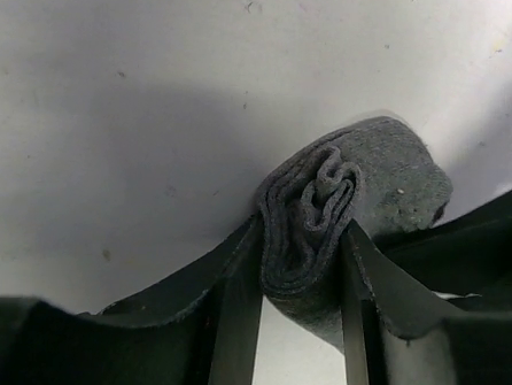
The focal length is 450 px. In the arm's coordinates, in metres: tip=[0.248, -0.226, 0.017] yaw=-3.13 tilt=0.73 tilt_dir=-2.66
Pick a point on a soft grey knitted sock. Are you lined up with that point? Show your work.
Soft grey knitted sock: at (371, 171)
Going straight down, the gripper lands at: (301, 225)
Offset right in the image ≈ 0.032 m
Offset up in the image ≈ 0.008 m
Image right, in the arm's axes = (cos(yaw), sin(yaw)) = (cos(-3.13), sin(-3.13)) = (-1.000, -0.012)
Image up, in the arm's axes = (-sin(yaw), cos(yaw)) = (0.012, -1.000)
Move = offset right × image right + offset up × image up = 0.032 × (-1.000, -0.012) + 0.008 × (0.012, -1.000) = (-0.032, -0.008) m
New position = tip + move = (0.248, -0.226) + (-0.032, -0.008) = (0.216, -0.234) m
Distance to move = √((-0.032)² + (-0.008)²) = 0.033 m
Lined up (within 0.02 m)? 0.033 ≥ 0.02, so no
